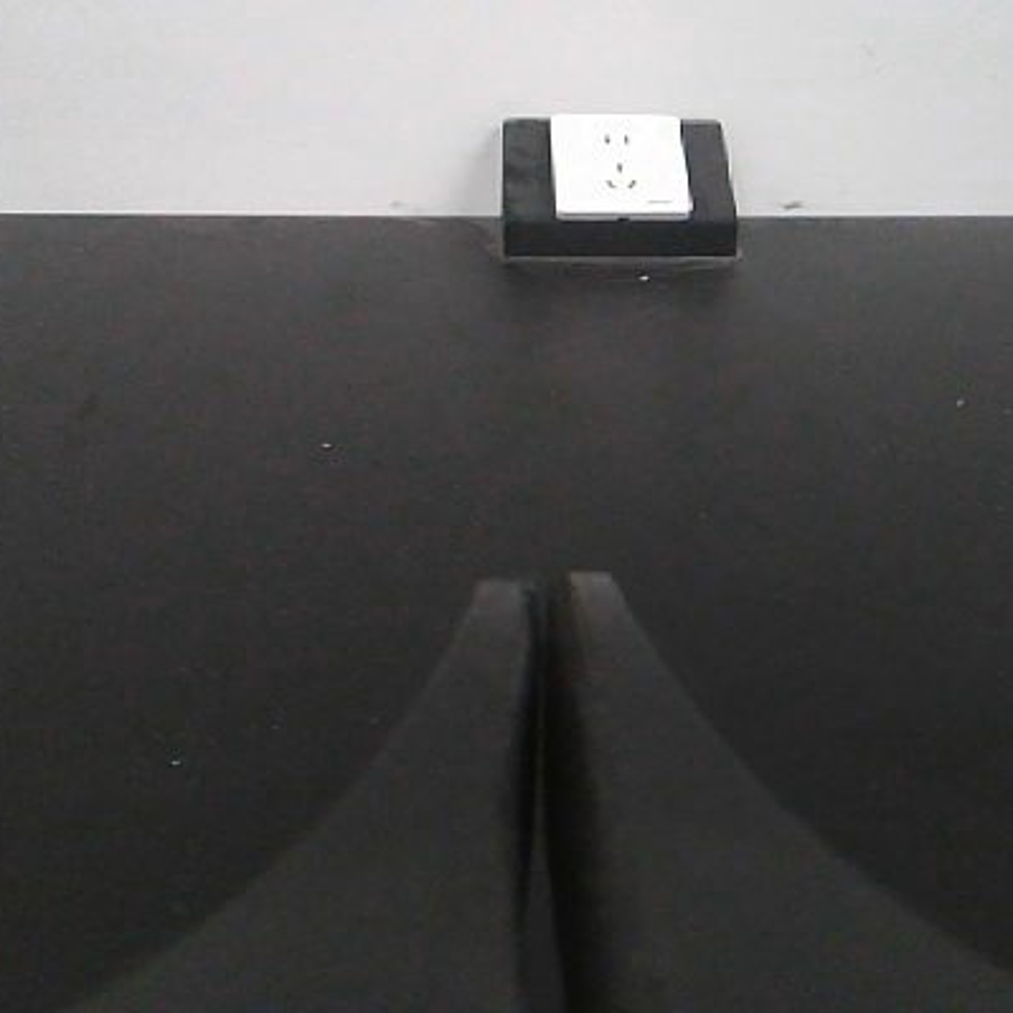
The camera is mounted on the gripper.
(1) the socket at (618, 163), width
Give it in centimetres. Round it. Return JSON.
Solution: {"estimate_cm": 8}
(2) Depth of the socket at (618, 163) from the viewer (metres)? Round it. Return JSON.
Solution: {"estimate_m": 0.78}
